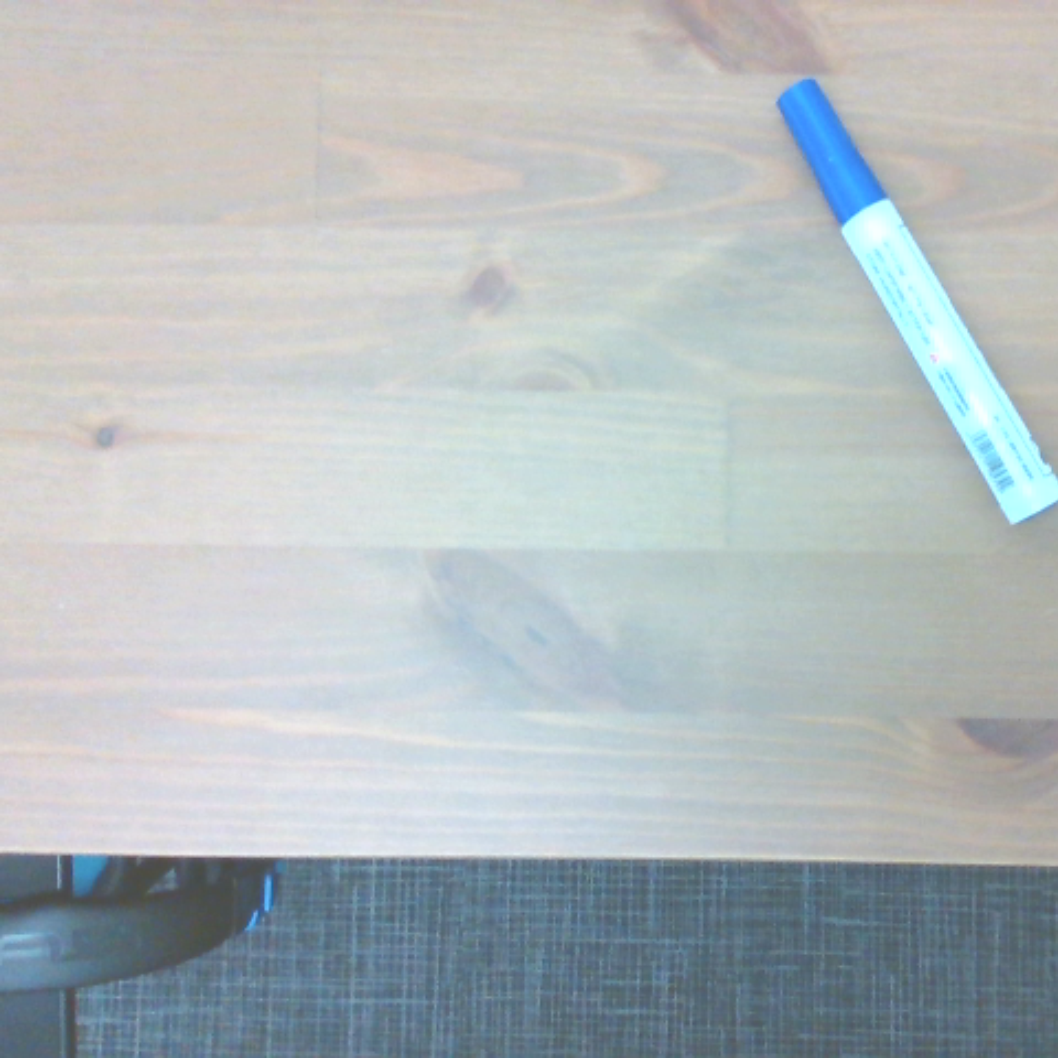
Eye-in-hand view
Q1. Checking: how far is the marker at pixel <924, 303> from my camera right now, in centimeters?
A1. About 35.8 cm

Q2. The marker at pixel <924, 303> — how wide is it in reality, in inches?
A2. About 0.6 in

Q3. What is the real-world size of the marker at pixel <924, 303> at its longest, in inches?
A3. About 5.2 in

